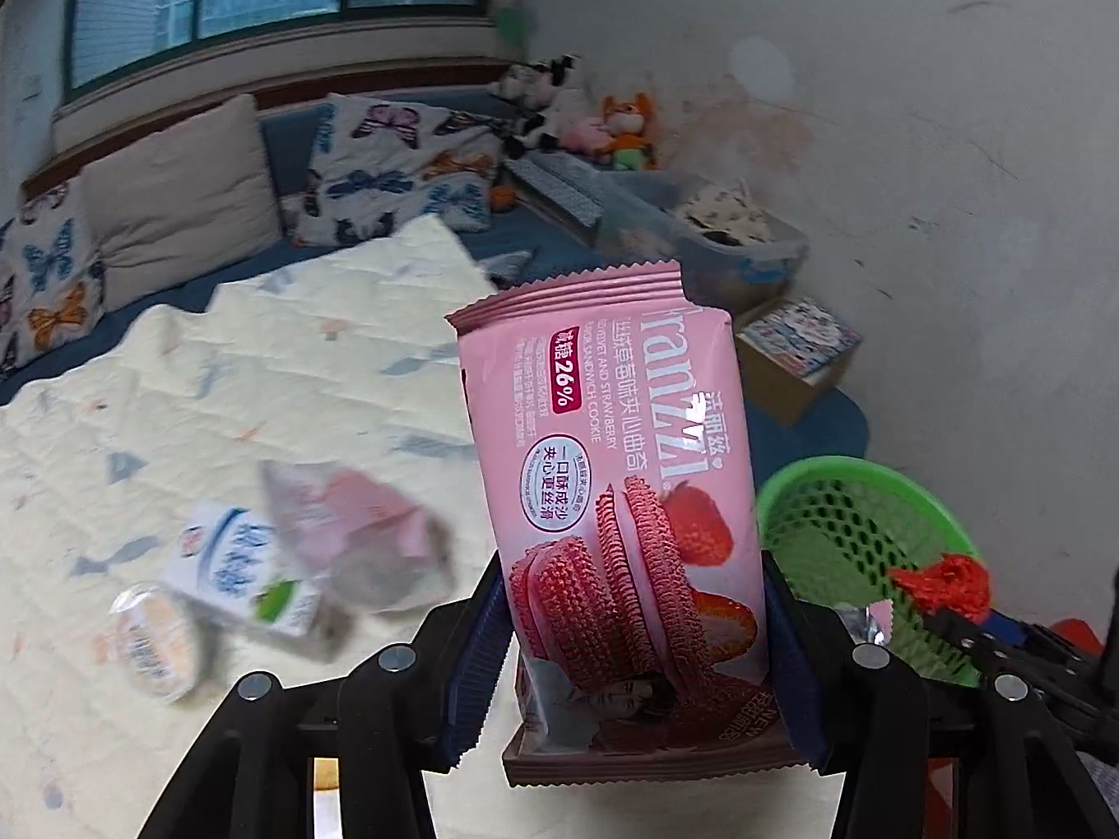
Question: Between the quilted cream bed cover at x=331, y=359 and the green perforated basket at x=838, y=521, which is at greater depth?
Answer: green perforated basket

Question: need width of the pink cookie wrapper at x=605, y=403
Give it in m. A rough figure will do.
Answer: 0.05

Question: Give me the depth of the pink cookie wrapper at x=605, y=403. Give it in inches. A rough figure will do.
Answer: 4

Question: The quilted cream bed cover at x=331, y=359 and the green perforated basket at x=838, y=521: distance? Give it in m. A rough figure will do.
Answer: 0.53

